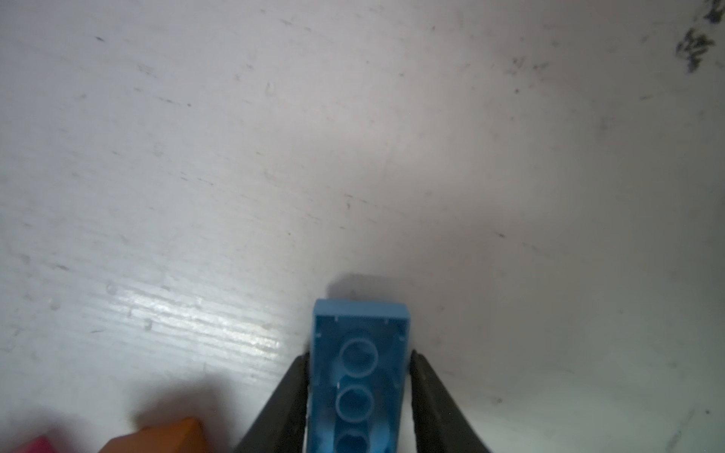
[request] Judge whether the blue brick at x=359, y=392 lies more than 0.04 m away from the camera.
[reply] Yes.
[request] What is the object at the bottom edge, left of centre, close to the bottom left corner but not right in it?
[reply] It is an orange block-like object, only partly in view.
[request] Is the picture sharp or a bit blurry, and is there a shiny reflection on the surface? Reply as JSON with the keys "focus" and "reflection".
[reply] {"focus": "a bit blurry", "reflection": true}
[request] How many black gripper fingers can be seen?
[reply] Two fingers
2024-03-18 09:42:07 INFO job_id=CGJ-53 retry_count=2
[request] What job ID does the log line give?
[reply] The job ID in the log line is CGJ-53.
